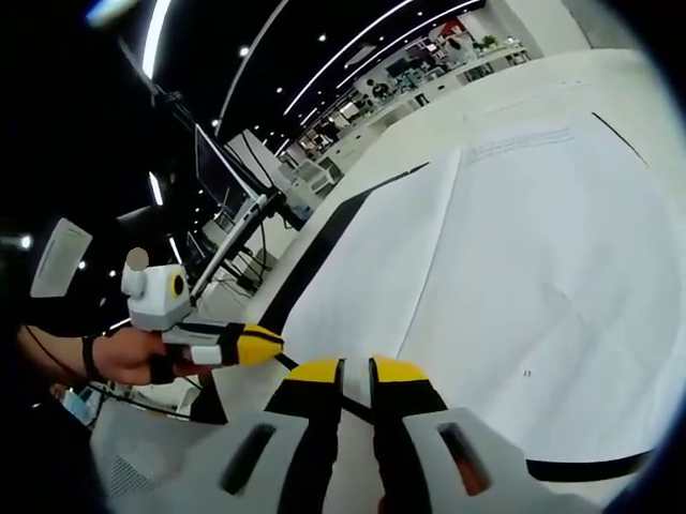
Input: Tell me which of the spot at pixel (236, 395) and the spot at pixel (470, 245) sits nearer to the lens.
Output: the spot at pixel (470, 245)
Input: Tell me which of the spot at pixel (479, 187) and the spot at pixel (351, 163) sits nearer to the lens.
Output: the spot at pixel (479, 187)
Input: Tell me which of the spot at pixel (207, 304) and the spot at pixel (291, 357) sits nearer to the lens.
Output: the spot at pixel (291, 357)
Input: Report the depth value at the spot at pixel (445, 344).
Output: approximately 10.3 cm
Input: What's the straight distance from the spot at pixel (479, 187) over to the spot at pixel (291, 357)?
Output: approximately 23.5 cm
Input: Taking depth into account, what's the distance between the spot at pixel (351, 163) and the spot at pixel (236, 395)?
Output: approximately 279.7 cm
